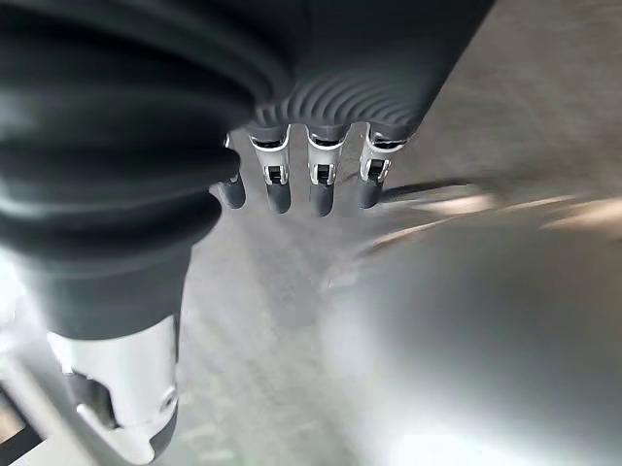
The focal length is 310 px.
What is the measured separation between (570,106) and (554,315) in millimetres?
415

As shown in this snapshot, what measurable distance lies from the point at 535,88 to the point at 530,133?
63 mm

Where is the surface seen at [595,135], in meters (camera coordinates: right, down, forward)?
(0.427, -0.162, 0.431)

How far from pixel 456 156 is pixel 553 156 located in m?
0.13

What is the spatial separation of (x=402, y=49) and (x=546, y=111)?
21.23 inches

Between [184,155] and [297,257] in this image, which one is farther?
[297,257]

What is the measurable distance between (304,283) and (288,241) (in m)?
0.13

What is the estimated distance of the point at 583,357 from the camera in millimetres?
176

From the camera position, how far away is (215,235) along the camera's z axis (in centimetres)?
96.2

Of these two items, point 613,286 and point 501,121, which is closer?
point 613,286

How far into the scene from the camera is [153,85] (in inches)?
1.74

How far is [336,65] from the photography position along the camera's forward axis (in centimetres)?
6.7

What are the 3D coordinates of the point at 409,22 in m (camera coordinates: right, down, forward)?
(0.022, -0.044, 0.060)

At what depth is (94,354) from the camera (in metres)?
0.06

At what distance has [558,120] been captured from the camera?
0.45m

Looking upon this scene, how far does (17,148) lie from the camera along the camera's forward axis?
0.139 ft

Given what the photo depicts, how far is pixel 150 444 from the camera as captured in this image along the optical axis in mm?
77

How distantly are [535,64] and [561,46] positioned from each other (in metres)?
0.03

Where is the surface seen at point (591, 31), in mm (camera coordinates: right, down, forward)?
(388, -285, 388)

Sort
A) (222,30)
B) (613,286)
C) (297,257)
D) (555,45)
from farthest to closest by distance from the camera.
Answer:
(297,257) > (555,45) > (613,286) > (222,30)

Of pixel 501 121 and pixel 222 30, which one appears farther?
pixel 501 121

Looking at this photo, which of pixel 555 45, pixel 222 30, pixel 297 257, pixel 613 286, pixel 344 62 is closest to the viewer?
pixel 222 30

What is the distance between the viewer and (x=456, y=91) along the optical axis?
0.49 m
